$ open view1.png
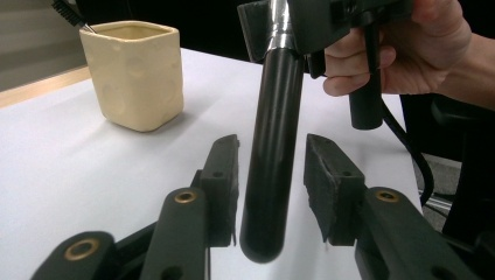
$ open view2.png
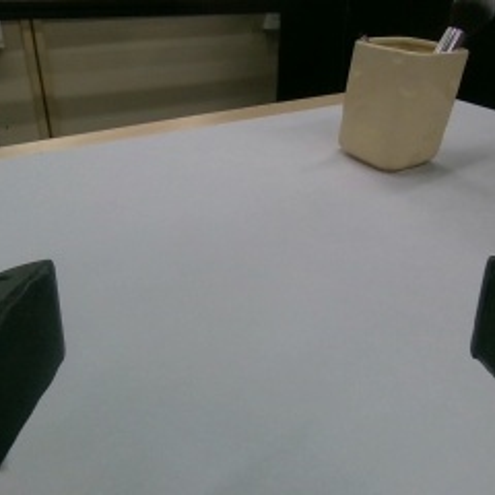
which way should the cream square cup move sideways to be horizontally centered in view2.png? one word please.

left

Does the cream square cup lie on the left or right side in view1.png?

left

